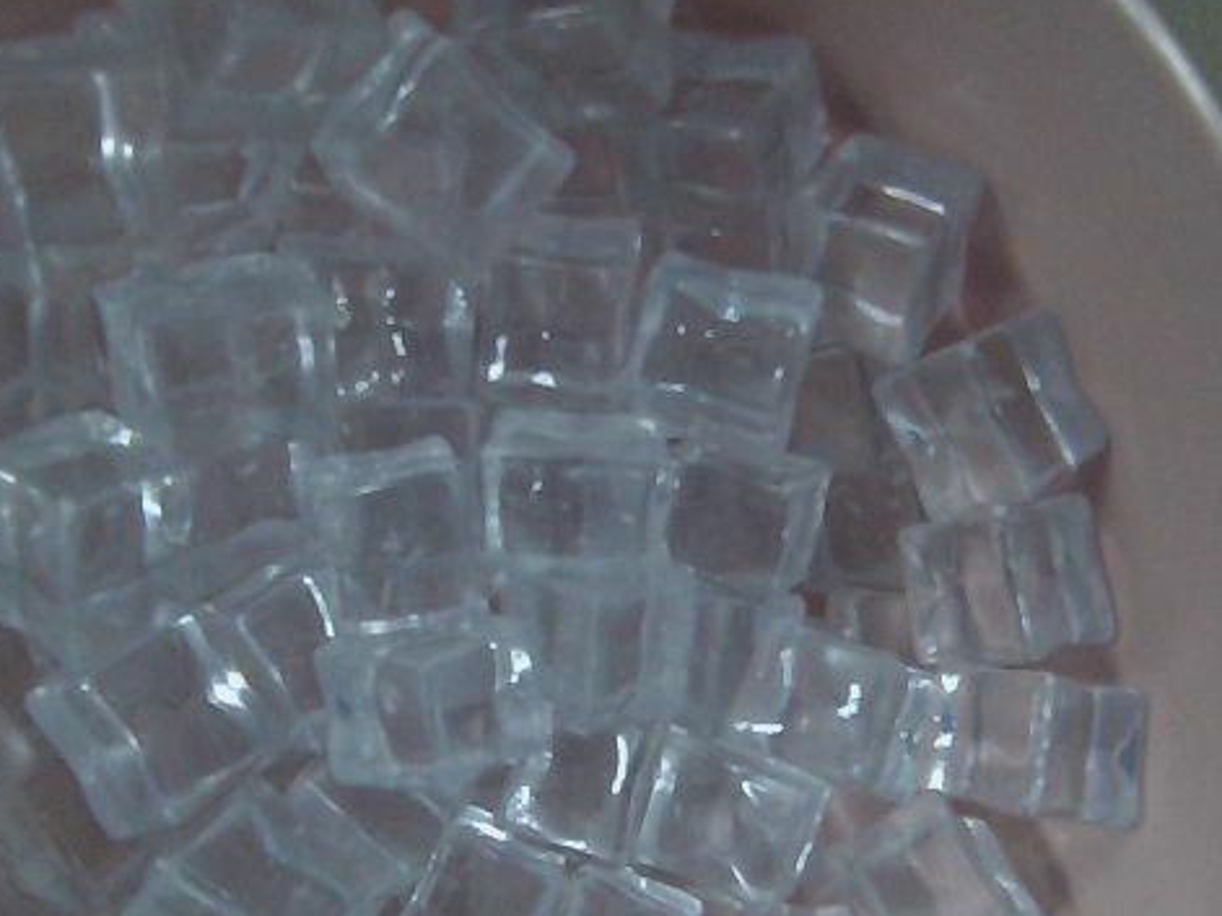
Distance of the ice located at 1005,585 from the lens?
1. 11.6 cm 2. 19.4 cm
2
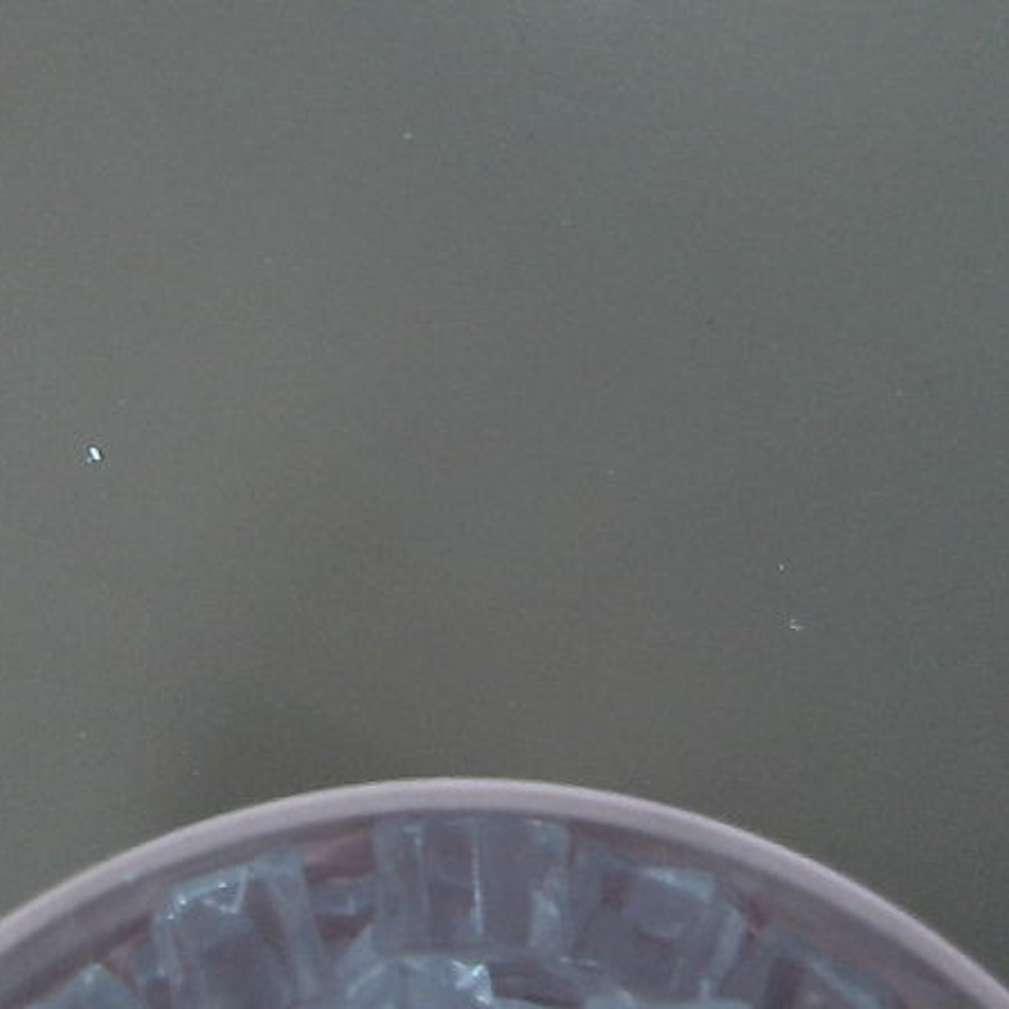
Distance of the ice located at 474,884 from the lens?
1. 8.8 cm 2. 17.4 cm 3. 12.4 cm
2
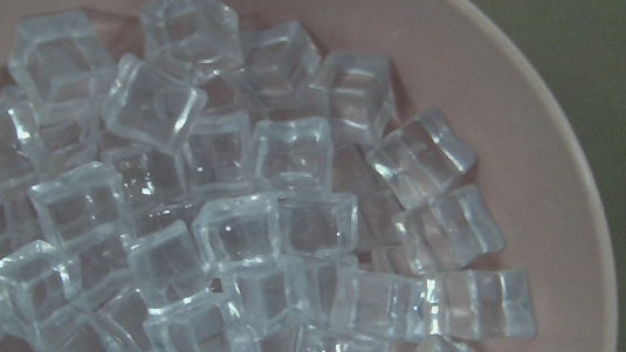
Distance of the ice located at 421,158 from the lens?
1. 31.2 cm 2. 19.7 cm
2
